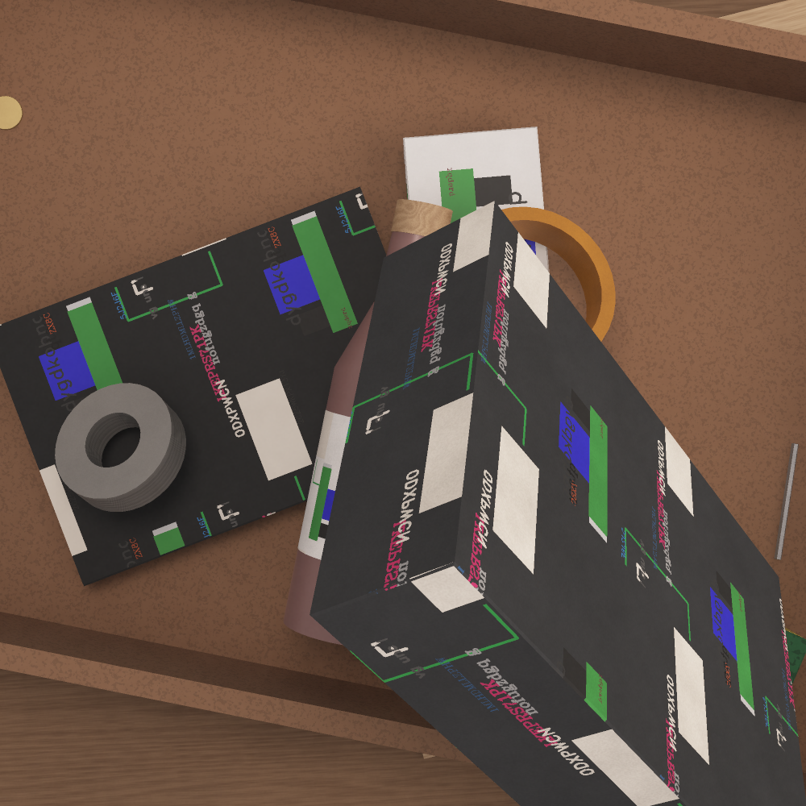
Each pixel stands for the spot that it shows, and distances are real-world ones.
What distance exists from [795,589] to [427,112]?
34.3 cm

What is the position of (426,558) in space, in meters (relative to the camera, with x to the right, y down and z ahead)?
(0.007, 0.048, 0.406)

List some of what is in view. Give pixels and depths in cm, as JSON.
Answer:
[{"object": "book", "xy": [213, 363], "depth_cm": 72.5}]

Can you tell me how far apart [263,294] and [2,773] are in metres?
0.312

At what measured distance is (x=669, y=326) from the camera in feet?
2.435

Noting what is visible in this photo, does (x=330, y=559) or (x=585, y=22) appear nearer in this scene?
(x=330, y=559)

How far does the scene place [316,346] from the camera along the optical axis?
0.725 metres

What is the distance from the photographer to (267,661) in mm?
742

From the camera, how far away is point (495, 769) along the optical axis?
0.473 metres

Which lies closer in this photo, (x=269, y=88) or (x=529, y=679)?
(x=529, y=679)

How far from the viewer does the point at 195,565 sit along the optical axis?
2.434ft

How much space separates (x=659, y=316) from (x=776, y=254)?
7.5cm

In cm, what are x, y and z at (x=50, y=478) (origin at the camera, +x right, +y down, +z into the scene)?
(-19.6, 4.2, 72.5)

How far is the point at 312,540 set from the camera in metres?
0.676

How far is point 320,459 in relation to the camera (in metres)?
0.681

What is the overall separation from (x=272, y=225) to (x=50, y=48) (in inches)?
6.51

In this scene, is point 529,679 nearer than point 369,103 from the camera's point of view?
Yes

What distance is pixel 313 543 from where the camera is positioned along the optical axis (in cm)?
67.5
